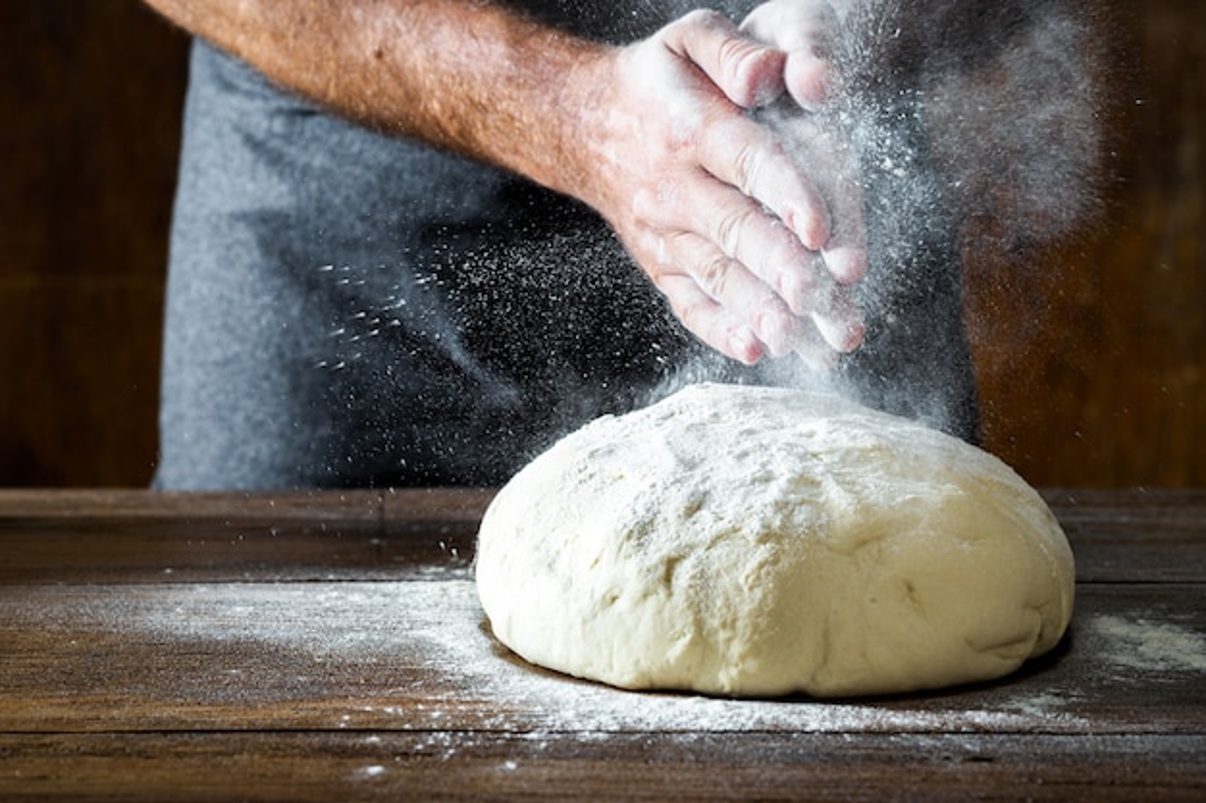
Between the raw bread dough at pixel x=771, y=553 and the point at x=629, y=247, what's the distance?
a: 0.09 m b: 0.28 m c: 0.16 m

b

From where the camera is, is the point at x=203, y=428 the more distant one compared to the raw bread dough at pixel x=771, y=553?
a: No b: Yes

b

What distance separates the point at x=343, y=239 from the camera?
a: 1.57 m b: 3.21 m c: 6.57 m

a

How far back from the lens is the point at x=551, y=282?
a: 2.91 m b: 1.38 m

b

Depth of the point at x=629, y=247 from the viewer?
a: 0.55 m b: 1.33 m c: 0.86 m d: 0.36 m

b

